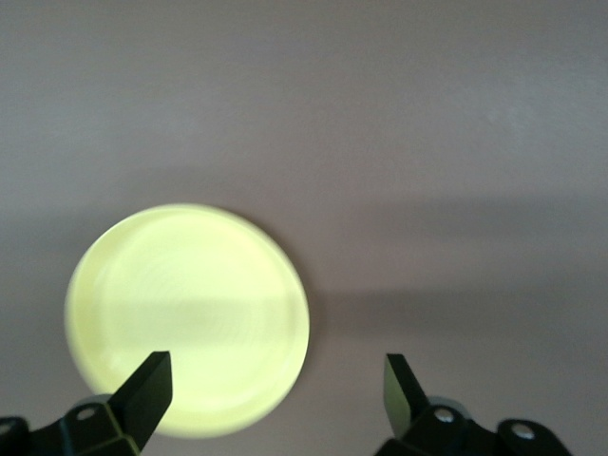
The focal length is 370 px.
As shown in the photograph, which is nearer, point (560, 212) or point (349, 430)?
point (560, 212)

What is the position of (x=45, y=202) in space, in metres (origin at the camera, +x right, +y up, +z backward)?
(-0.204, 0.021, -0.285)

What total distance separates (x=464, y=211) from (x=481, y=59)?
4.29 inches

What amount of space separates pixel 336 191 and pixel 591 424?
0.283 meters

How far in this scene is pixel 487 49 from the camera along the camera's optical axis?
25.8 cm

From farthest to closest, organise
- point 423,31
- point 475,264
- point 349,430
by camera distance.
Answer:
1. point 349,430
2. point 475,264
3. point 423,31

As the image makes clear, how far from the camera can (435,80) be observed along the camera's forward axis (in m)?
0.262

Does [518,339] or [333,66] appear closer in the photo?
[333,66]

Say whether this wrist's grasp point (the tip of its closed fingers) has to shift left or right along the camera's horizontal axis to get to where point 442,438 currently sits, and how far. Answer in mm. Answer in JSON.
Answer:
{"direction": "right", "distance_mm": 46}

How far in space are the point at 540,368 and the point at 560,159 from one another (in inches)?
6.51

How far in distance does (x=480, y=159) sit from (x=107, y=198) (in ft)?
0.929

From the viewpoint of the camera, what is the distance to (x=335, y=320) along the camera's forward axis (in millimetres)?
292

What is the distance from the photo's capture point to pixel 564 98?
0.261 m

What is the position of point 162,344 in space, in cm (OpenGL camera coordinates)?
(-11.6, -9.3, -29.5)

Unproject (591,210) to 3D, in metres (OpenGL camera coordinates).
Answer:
(0.214, 0.014, -0.273)

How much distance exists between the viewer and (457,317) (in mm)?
289

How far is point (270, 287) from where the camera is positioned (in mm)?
285

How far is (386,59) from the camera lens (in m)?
0.261

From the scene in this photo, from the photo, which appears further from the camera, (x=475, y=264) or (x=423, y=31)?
(x=475, y=264)

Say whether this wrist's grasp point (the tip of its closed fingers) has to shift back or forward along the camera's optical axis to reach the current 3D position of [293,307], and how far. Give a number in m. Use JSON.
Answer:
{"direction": "forward", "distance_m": 0.121}

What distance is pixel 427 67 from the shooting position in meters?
0.261

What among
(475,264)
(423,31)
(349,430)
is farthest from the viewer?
(349,430)

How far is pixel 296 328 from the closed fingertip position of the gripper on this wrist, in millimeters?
124

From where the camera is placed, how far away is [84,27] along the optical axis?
0.265 m

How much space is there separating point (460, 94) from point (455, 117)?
0.64 inches

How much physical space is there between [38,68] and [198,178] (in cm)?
14.2

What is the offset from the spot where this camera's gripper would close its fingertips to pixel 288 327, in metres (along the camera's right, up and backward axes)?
(-0.003, -0.017, -0.124)
